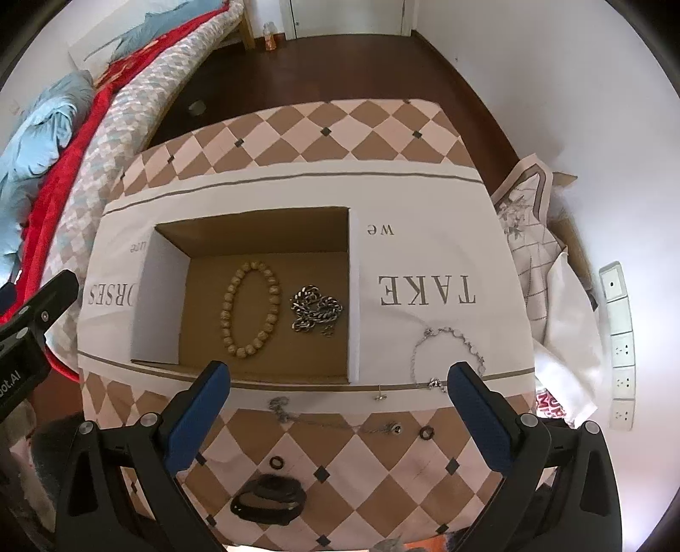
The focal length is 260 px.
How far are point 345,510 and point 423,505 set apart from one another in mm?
74

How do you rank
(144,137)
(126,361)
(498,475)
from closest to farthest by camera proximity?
1. (498,475)
2. (126,361)
3. (144,137)

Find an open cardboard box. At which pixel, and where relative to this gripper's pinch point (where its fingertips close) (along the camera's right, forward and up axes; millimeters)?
[353,297], offset (8, 33, 31)

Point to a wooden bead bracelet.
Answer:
[251, 314]

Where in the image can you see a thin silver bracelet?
[451, 353]

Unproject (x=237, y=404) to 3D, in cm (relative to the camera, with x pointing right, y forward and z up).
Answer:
(-9.2, 21.1, -10.6)

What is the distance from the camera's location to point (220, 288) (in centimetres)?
24.1

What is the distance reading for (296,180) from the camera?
277 mm

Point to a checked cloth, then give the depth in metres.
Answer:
(340,123), 0.302 metres

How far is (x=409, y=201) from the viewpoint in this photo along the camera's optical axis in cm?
26.4

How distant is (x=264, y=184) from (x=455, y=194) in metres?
0.220

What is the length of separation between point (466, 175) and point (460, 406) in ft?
0.932

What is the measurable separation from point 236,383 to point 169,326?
0.278ft

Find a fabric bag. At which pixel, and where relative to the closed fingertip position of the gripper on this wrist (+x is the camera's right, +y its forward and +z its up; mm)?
(536, 238), offset (506, 393, 166)

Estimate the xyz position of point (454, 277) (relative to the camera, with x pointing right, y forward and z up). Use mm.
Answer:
(113, 238, 11)

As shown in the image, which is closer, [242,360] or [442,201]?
[242,360]

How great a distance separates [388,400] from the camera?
20.9cm

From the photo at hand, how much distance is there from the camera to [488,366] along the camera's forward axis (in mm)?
212

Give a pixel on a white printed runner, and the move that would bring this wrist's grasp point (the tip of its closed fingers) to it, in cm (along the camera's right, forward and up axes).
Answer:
(425, 293), offset (8.0, 10.5, 3.2)

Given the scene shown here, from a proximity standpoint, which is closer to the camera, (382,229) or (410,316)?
(410,316)

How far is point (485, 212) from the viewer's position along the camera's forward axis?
10.20 inches

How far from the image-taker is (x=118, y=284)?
0.251m

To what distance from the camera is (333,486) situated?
187 millimetres
